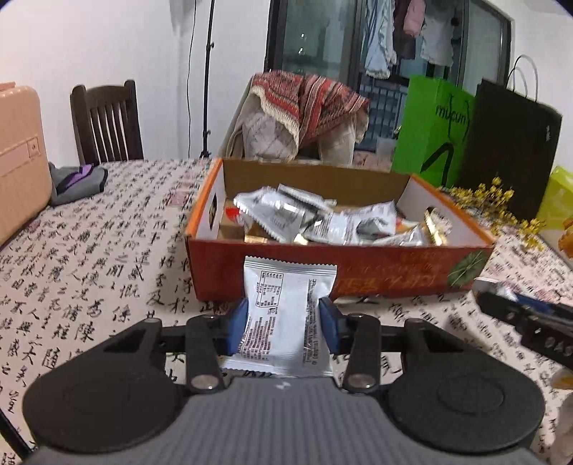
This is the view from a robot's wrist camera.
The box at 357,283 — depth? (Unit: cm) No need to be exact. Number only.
24
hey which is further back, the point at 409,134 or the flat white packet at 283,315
point at 409,134
